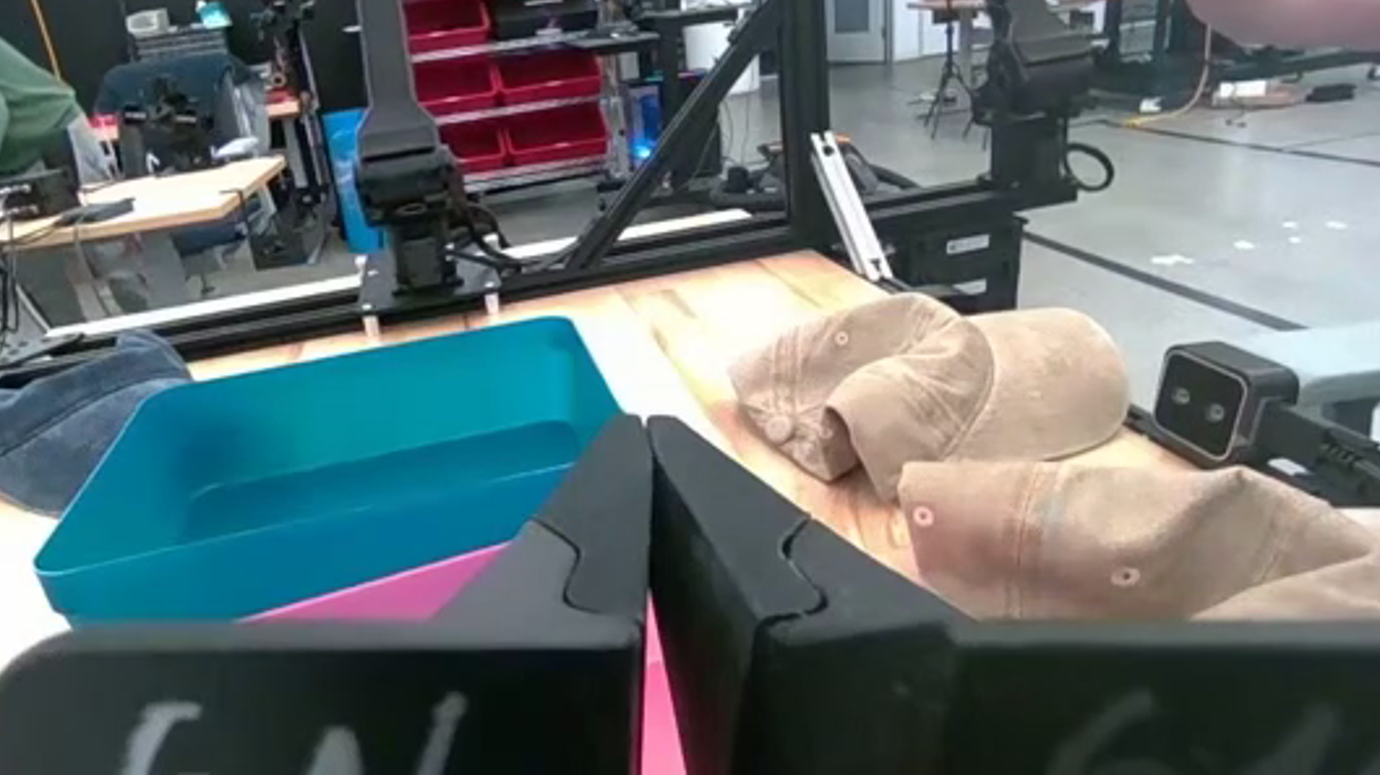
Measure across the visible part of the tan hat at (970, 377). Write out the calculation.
Physical size: about 17.8 cm
Edges: (761, 430), (1113, 342)
Apparent size = sqrt((1113 - 761)^2 + (430 - 342)^2) = 363 px
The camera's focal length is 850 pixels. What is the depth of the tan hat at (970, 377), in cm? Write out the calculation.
Depth = focal length * physical size / apparent size = 850 * 17.8 / 363 = 41.7 cm
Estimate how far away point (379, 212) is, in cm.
72.2
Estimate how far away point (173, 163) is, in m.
2.550
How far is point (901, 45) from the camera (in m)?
3.988
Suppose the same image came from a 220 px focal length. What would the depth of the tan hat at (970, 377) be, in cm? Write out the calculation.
Depth = focal length * physical size / apparent size = 220 * 17.8 / 363 = 10.8 cm
